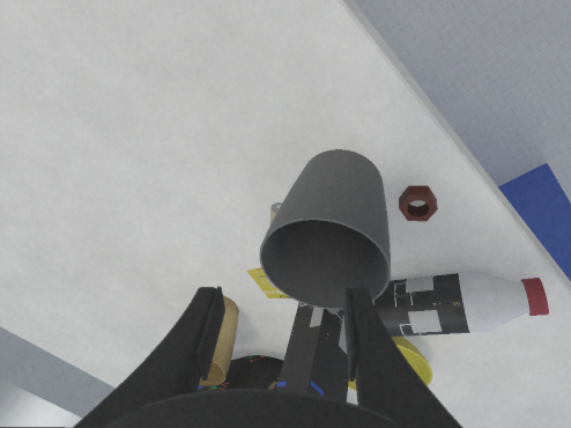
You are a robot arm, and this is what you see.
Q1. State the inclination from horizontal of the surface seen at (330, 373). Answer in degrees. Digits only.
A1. 90

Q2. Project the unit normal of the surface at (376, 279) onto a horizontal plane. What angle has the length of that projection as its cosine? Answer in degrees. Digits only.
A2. 3

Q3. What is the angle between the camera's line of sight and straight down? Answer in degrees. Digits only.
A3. 43

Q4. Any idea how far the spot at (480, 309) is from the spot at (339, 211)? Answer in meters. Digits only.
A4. 0.168

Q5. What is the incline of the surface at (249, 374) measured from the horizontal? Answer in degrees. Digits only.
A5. 60

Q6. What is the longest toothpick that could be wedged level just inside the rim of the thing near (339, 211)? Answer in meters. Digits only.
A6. 0.081

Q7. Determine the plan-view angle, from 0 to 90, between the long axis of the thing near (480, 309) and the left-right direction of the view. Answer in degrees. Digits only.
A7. 25

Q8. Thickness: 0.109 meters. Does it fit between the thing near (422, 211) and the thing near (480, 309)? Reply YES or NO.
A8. NO

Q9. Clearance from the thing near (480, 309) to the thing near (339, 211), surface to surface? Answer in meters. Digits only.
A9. 0.032

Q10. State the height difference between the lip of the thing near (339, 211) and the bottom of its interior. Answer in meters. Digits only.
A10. 0.084

